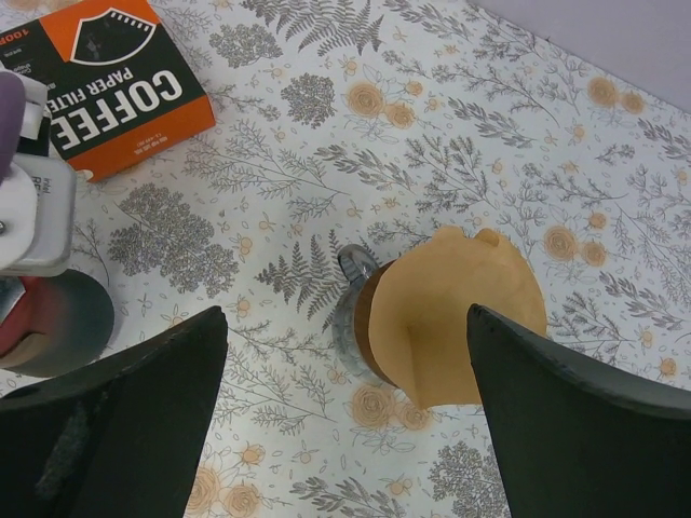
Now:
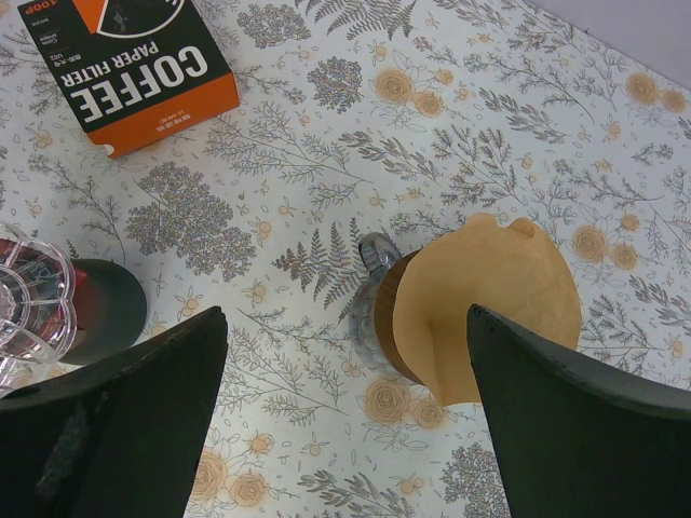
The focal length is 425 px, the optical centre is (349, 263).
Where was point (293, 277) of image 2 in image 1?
[276, 290]
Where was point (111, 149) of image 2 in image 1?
[90, 174]
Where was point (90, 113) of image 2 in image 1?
[67, 141]
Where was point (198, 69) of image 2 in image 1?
[172, 93]
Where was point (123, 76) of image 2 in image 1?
[99, 102]
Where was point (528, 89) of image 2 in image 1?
[495, 96]
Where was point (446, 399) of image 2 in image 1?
[423, 403]
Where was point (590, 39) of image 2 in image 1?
[551, 47]
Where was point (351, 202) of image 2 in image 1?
[329, 214]
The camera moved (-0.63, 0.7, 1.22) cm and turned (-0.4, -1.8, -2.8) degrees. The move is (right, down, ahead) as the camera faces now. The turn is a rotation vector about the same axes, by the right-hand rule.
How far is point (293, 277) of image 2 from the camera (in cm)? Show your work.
Same point in image 1: (276, 290)
Lens distortion: small
With the camera's turn undone = (276, 290) rotated by (0.4, 1.8, 2.8) degrees = (289, 284)
Parallax in y = 284 − 277 = 7 px, too small to triangulate
Estimated depth ≈ 39.5 cm
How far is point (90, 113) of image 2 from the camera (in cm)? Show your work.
Same point in image 1: (67, 141)
Lens distortion: small
With the camera's turn undone = (67, 141) rotated by (0.4, 1.8, 2.8) degrees = (91, 127)
Parallax in y = 127 − 113 = 14 px
Pixels from centre = 127 − 263 = -136 px
Depth = (focal length × move down − pixels from centre × move ahead) ÷ parallax = (425 × 0.7 − (-136) × 1.22) ÷ 14 = (297.5 − (-165.92)) ÷ 14 = 463.42 ÷ 14 = 33.1 cm
